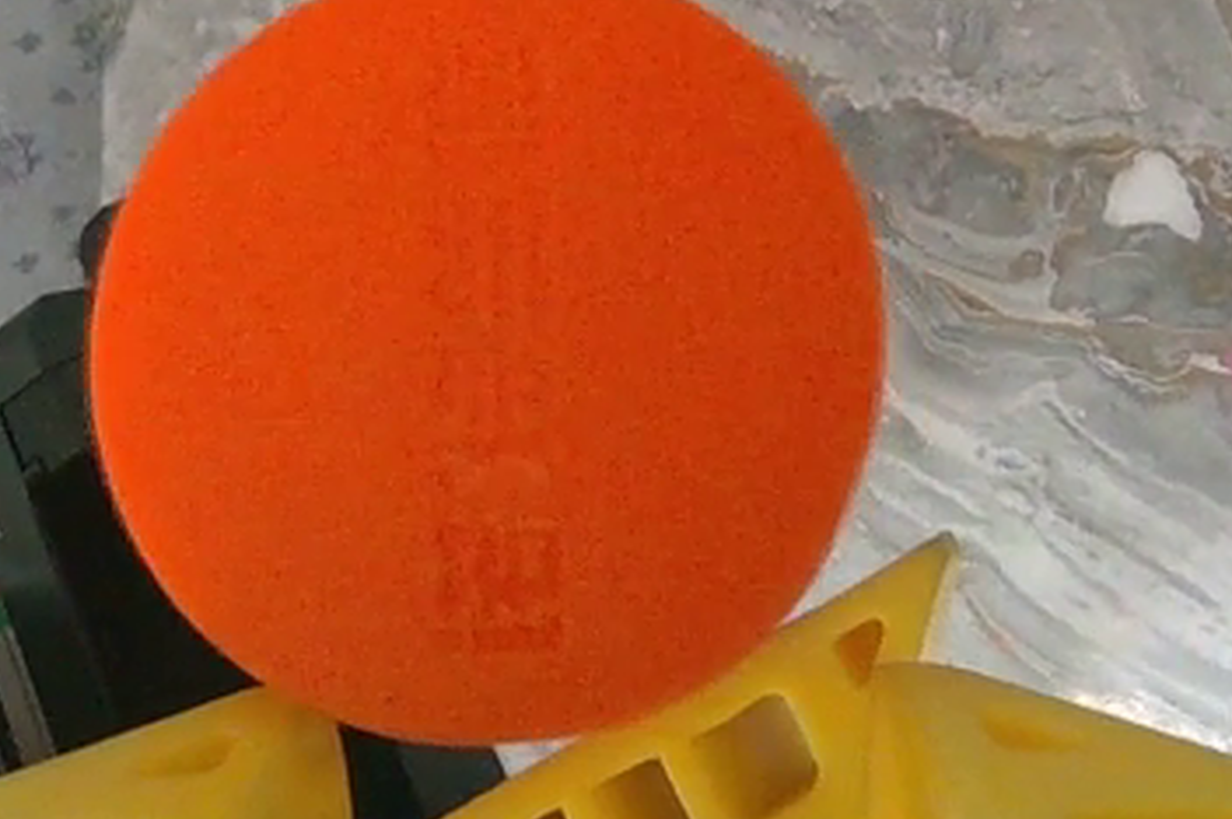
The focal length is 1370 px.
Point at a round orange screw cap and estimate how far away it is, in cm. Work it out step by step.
Position in the image: (491, 299)
Opposite edges: (92, 350), (880, 350)
Size in pixels = 880 - 92 = 788 px
Physical size ≈ 4.7 cm
Distance = focal length * physical size / size in pixels = 1370 * 4.7 / 788 = 8.2 cm
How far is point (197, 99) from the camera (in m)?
0.085
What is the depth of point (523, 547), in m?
0.078
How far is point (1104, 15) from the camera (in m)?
0.300
